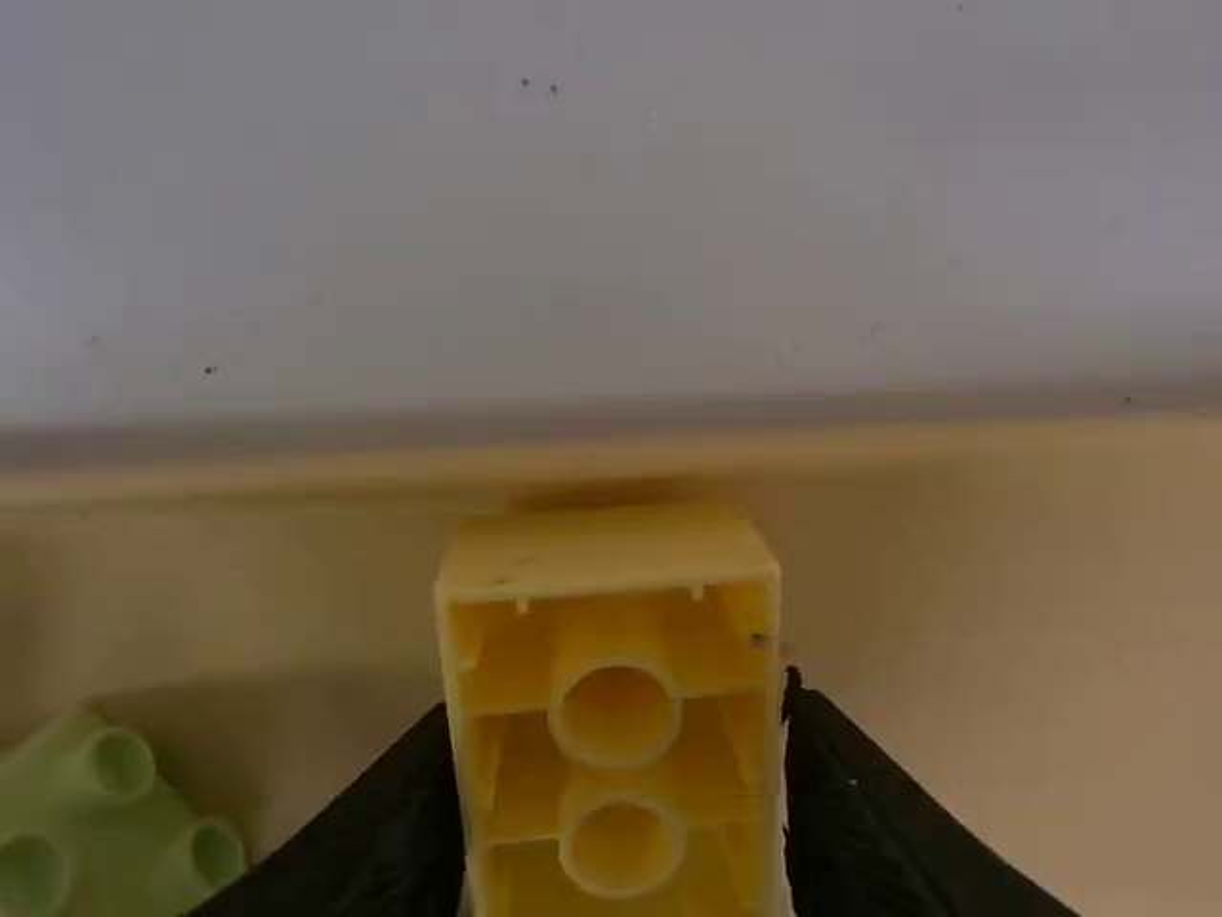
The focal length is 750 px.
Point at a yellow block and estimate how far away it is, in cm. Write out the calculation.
Position in the image: (615, 608)
Edges: (449, 712), (779, 707)
Size in pixels = √((779 − 449)² + (712 − 707)²) = 330 px
Physical size ≈ 3.2 cm
Distance = focal length × physical size ÷ size in pixels = 750 × 3.2 ÷ 330 = 7.3 cm
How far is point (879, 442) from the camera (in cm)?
9.4
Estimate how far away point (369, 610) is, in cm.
9.3
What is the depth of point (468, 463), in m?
0.086
